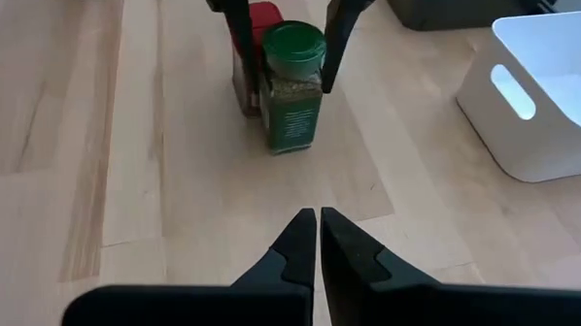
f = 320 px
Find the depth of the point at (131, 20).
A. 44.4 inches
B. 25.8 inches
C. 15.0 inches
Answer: C.
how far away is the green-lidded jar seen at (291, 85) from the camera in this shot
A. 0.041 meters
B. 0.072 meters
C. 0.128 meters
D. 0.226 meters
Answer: D.
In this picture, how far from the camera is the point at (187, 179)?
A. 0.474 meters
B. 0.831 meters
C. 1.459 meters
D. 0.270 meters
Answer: D.
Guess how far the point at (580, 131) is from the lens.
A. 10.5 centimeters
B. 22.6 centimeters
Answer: B.
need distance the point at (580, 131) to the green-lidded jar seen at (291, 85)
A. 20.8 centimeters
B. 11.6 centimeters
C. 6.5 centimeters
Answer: A.
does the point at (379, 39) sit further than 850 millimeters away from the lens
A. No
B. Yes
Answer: A.
